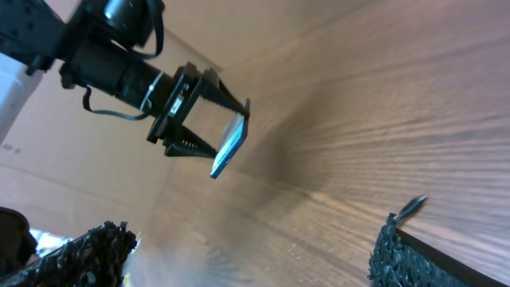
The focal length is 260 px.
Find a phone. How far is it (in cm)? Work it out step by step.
Position in the image: (236, 130)
Endpoints: (211, 176), (244, 117)
Apparent span = √((244 − 211)² + (176 − 117)²) = 68 px
Real span ≈ 8.6 cm
Distance = focal length × real span / apparent span = 260 × 8.6 / 68 = 32.9 cm
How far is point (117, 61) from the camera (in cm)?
27.4
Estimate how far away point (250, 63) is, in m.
0.82
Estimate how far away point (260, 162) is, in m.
0.54
